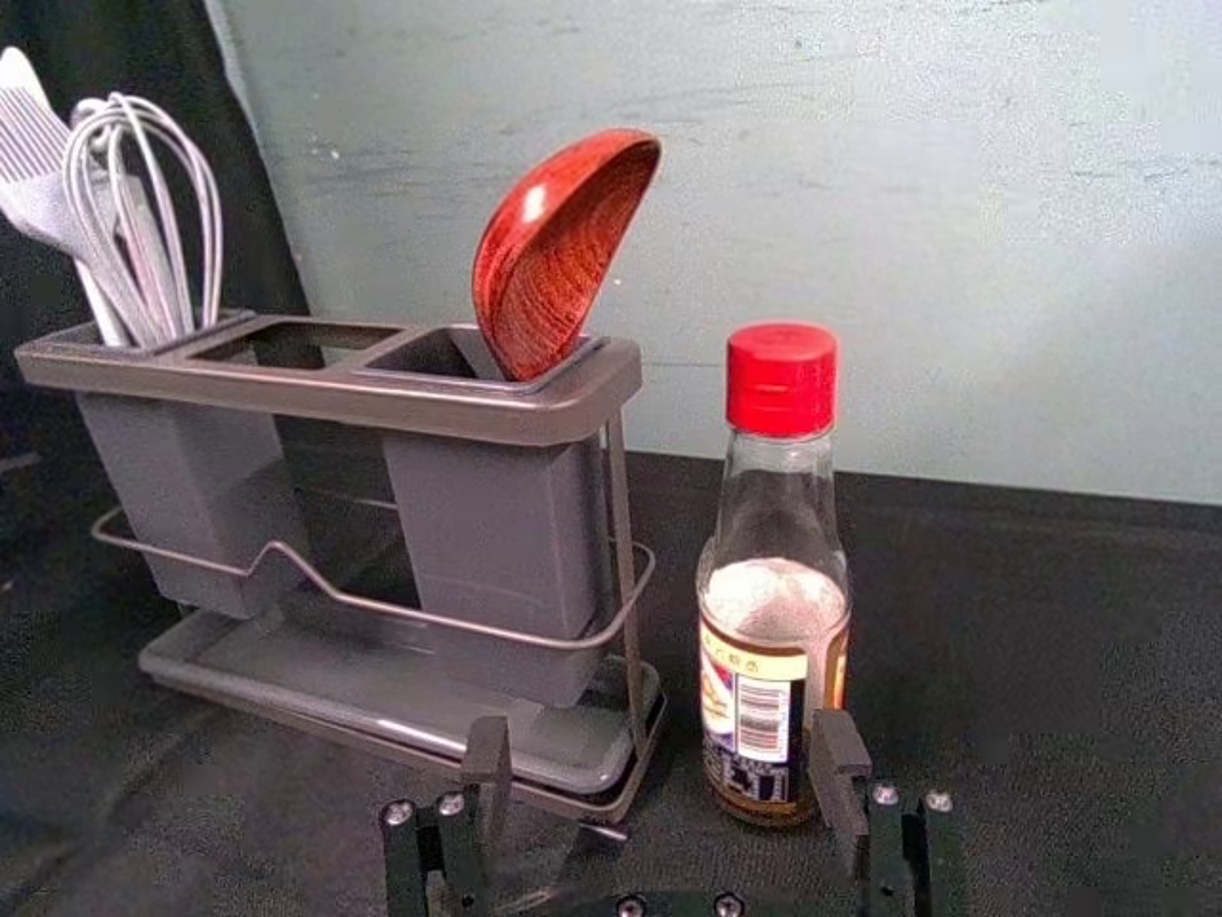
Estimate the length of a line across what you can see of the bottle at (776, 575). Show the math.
True span ≈ 4.3 cm
Edges: (697, 575), (846, 575)
Span in the image = 846 − 697 = 149 px
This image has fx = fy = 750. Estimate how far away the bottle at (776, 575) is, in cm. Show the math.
Distance = focal length × true span ÷ span in the image = 750 × 4.3 ÷ 149 = 21.6 cm
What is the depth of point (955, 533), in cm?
40.9
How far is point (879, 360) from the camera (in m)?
0.732
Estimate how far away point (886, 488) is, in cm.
45.9
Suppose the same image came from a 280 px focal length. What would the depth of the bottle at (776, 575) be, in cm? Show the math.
Distance = focal length × true span ÷ span in the image = 280 × 4.3 ÷ 149 = 8.1 cm
